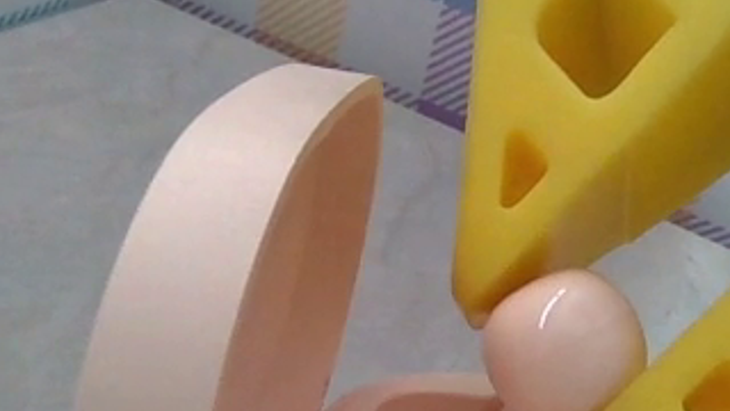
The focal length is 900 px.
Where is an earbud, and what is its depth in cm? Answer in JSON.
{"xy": [562, 348], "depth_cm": 7.5}
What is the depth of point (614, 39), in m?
0.088
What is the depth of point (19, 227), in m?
0.510
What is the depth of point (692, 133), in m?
0.087
